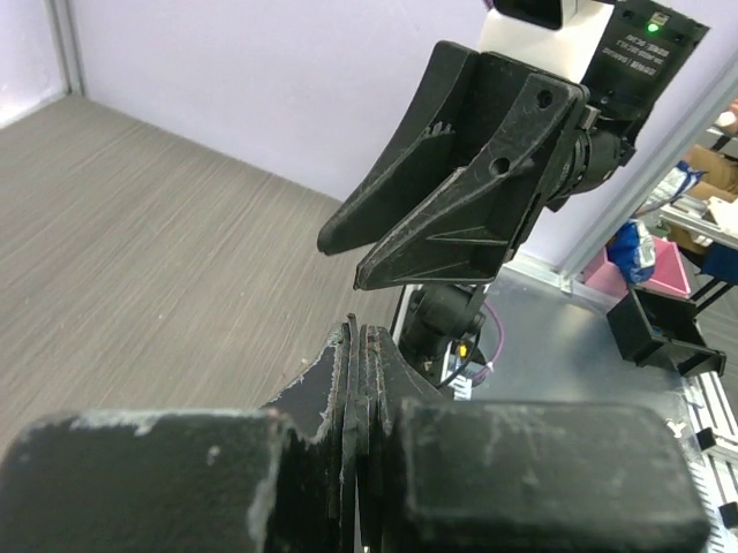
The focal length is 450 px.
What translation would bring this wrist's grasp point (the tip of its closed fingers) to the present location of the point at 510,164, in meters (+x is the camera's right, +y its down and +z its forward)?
(0.065, -0.068, 0.048)

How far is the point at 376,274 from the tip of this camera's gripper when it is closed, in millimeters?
54

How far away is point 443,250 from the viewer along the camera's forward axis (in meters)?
0.218

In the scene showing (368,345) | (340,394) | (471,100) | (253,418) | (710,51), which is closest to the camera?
(253,418)

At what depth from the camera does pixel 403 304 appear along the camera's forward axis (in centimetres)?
71.6

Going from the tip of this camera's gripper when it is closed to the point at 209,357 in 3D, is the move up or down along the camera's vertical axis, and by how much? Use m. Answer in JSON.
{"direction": "down", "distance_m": 0.080}

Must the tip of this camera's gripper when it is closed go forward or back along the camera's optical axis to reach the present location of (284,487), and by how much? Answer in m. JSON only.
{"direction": "back", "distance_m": 0.114}

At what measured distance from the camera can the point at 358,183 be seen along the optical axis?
0.866m

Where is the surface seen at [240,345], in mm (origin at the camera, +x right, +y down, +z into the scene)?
(-168, 86, 587)

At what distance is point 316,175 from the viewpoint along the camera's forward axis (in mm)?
872

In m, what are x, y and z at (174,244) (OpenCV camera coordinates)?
(-0.290, -0.051, 0.669)

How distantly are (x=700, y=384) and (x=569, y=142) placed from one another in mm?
794

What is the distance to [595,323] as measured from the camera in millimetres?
816

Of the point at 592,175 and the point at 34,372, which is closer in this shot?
the point at 592,175

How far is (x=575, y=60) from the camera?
8.13 inches

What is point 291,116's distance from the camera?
2.651 ft

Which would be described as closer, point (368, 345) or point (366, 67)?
point (368, 345)

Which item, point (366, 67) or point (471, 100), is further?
point (366, 67)

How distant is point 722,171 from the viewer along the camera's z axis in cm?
124.8

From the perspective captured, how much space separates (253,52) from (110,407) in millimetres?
585

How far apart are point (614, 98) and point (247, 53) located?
2.194 feet

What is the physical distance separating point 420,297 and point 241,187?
409 millimetres

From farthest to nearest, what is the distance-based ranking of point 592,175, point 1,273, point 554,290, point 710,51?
point 554,290 → point 710,51 → point 1,273 → point 592,175

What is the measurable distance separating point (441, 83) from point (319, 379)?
0.593ft

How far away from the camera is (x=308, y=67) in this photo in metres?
0.745

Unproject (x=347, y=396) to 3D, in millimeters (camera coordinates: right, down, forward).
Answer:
(-4, 23, 90)

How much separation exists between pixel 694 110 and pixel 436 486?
2.634 ft
